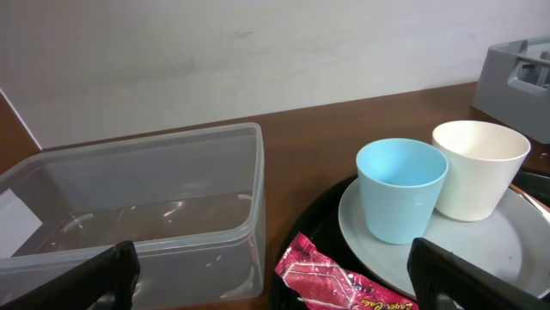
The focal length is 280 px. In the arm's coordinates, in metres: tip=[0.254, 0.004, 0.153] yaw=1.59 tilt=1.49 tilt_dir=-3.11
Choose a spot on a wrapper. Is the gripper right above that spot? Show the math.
Wrapper: pixel (335, 280)
Where the gripper would land: below the picture
Error right in the picture ≈ 0.032 m
Error up in the picture ≈ 0.085 m
Picture right, in the arm's axes = (cos(yaw), sin(yaw)) = (cos(1.59), sin(1.59)) = (-0.019, 1.000)
Picture up, in the arm's axes = (-sin(yaw), cos(yaw)) = (-1.000, -0.019)
Move = error right · picture right + error up · picture up = 0.032 · (-0.019, 1.000) + 0.085 · (-1.000, -0.019) = (-0.086, 0.030) m
Target = tip + move = (0.254, 0.004) + (-0.086, 0.030) = (0.168, 0.034) m
Length of the move = √((-0.086)² + 0.030²) = 0.091 m
Lined up (within 0.02 m)? 0.091 ≥ 0.02, so no
